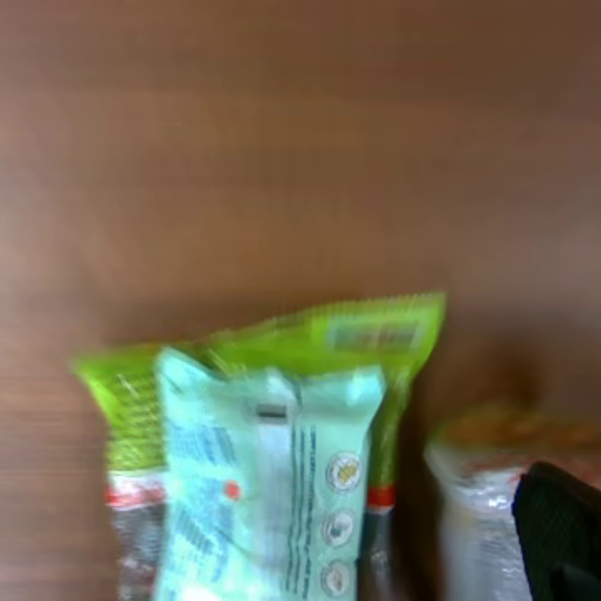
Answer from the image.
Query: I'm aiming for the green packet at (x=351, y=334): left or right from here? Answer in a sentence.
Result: To reach the green packet at (x=351, y=334), the hand has to go right.
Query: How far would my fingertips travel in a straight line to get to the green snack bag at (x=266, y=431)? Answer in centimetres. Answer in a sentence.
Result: Measured at the fingertips, my distance to the green snack bag at (x=266, y=431) is 10.7 cm.
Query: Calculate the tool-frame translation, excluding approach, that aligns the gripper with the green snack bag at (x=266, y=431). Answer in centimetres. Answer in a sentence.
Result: To line the gripper up with the green snack bag at (x=266, y=431) in its own frame, it should move 0.7 cm right and 6.0 cm down.
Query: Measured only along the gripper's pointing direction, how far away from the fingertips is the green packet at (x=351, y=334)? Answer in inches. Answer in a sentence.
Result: To be level with the green packet at (x=351, y=334), the gripper must still advance 4.7 in.
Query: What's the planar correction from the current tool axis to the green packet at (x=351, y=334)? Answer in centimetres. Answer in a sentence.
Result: In gripper coordinates, pointing the fingers straight at the green packet at (x=351, y=334) calls for a shift of 4.1 cm right and 3.6 cm down.
